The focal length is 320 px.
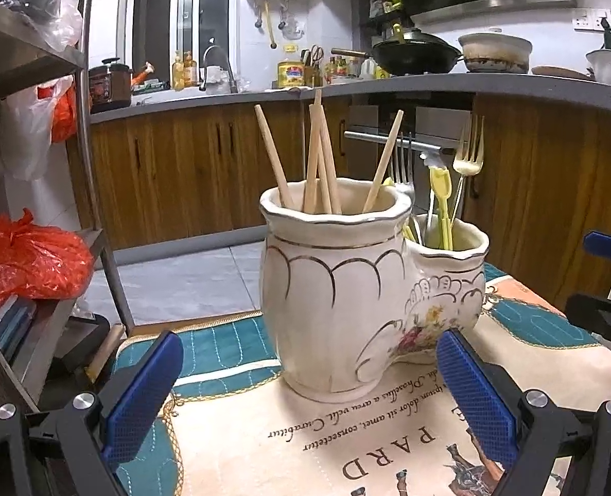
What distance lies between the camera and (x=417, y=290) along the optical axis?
18.5 cm

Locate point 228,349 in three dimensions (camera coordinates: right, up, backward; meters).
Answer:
(-0.062, -0.082, -0.241)

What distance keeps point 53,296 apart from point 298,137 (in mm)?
1407

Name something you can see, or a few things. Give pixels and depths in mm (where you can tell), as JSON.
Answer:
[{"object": "steel shelf rack", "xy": [89, 137], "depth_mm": 581}, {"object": "gold fork", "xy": [468, 152]}, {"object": "tablecloth", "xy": [284, 475], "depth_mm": 145}, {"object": "cream ceramic double holder", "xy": [336, 306], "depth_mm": 153}]

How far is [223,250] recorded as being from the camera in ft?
5.317

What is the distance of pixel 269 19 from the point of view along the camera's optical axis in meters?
1.673

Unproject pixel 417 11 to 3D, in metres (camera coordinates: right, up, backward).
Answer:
(0.546, 1.153, -1.151)

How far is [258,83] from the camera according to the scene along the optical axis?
6.014ft

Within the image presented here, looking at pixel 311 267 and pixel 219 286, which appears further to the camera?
pixel 219 286

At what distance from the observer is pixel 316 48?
1.687m

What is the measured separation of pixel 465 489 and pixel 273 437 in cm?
12.1

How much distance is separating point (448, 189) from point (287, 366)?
177mm

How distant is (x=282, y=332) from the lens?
17.2 centimetres

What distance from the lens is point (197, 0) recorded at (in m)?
1.568

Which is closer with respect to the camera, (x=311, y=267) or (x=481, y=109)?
(x=311, y=267)

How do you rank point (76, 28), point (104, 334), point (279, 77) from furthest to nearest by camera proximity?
1. point (279, 77)
2. point (104, 334)
3. point (76, 28)

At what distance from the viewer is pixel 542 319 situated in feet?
0.829

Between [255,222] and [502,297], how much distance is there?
145.5cm
